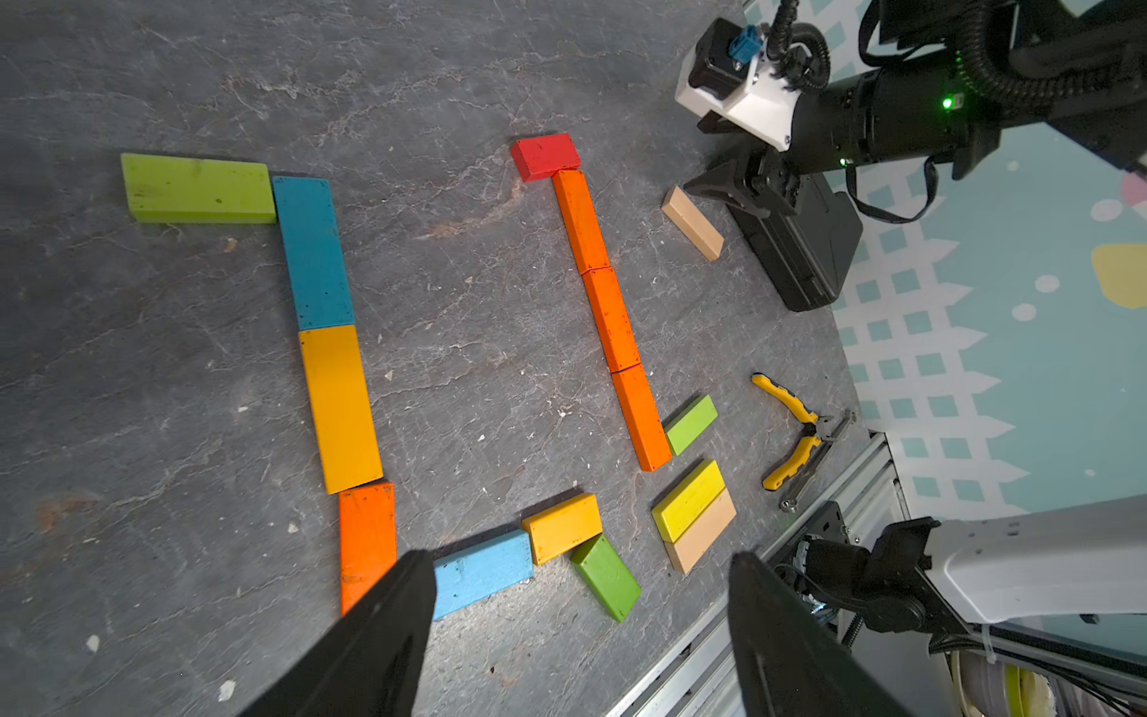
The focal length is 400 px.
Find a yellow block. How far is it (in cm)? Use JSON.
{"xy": [332, 359], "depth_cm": 23.8}
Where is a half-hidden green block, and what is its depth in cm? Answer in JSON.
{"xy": [181, 190], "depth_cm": 21.3}
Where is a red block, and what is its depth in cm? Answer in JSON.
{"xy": [543, 155], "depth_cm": 35.5}
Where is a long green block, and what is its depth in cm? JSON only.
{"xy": [687, 426], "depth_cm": 39.6}
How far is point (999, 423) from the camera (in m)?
0.540
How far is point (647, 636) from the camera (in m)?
0.340
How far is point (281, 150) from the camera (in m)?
0.256
